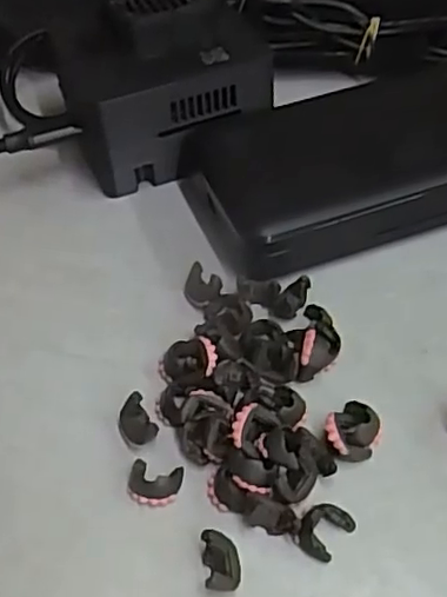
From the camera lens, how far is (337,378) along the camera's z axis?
0.232 metres

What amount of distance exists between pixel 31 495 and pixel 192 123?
0.159 m

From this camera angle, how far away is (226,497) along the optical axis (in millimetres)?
200

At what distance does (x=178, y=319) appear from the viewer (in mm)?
252

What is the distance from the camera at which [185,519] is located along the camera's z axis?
0.659 ft

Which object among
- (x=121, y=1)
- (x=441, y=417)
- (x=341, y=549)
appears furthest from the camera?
(x=121, y=1)

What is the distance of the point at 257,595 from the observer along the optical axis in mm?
184

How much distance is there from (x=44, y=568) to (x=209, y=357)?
7.9 centimetres

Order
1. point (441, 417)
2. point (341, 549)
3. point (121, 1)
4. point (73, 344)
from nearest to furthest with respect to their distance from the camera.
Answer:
1. point (341, 549)
2. point (441, 417)
3. point (73, 344)
4. point (121, 1)

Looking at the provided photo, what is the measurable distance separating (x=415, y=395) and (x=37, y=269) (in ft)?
0.489

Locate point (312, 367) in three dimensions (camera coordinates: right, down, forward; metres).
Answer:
(0.028, 0.023, 0.226)

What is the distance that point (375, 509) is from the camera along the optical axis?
20.0 centimetres

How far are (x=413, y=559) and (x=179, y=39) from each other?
213 mm

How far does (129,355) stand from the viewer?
24.4 cm

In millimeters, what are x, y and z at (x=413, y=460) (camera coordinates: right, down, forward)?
(57, 49, 211)

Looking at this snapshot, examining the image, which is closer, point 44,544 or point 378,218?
point 44,544

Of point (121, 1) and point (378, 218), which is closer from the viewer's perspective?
point (378, 218)

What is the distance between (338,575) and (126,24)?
8.63 inches

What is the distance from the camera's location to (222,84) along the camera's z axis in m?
0.284

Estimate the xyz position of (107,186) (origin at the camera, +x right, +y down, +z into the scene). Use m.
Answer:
(-0.048, -0.045, 0.298)

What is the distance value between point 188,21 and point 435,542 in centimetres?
21.2

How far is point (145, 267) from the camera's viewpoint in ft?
0.896

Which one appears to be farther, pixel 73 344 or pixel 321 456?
pixel 73 344
